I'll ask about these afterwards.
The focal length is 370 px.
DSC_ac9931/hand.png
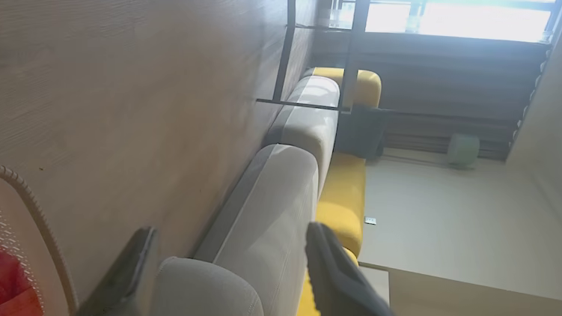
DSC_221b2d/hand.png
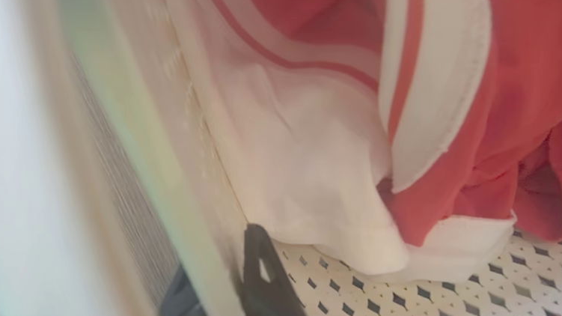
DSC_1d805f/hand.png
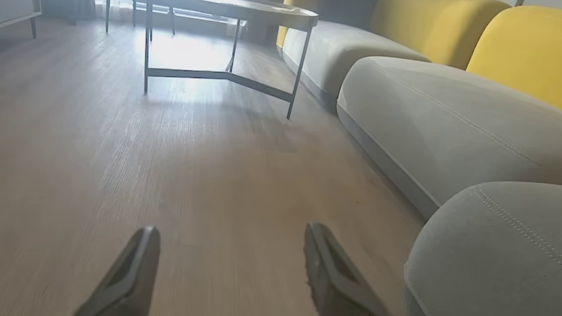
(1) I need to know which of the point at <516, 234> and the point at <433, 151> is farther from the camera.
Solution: the point at <433, 151>
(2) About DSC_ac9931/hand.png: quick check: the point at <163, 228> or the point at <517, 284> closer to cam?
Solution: the point at <163, 228>
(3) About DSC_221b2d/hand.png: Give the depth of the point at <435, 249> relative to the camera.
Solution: 0.5 ft
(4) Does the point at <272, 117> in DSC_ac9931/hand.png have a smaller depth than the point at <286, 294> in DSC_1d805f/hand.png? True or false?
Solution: false
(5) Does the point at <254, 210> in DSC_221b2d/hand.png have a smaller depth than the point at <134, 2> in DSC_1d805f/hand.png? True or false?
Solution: true
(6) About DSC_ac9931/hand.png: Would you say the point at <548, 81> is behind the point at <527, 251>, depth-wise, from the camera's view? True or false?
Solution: true
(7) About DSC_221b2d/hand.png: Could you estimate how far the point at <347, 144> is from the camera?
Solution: 0.4 ft
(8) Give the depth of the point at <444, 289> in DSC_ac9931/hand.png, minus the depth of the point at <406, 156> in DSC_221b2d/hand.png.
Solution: 7.7 ft
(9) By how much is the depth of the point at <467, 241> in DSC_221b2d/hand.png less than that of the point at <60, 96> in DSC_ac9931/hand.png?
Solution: 1.3 ft
